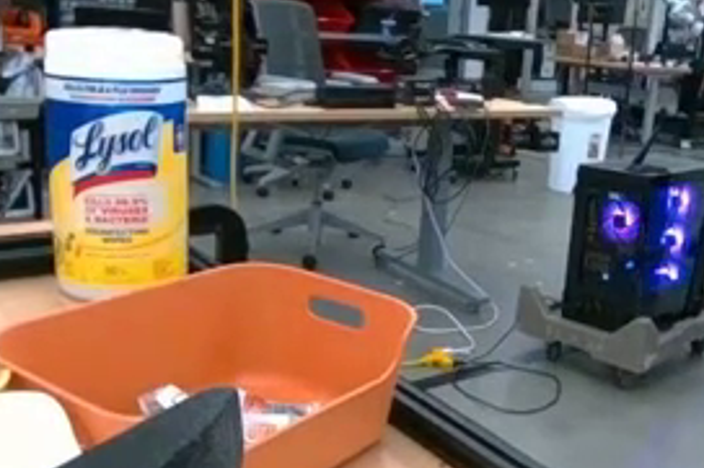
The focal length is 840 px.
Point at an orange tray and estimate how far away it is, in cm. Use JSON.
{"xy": [265, 329], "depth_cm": 55.1}
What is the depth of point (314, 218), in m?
3.494
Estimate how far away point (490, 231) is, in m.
3.959
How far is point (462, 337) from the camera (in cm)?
280.1
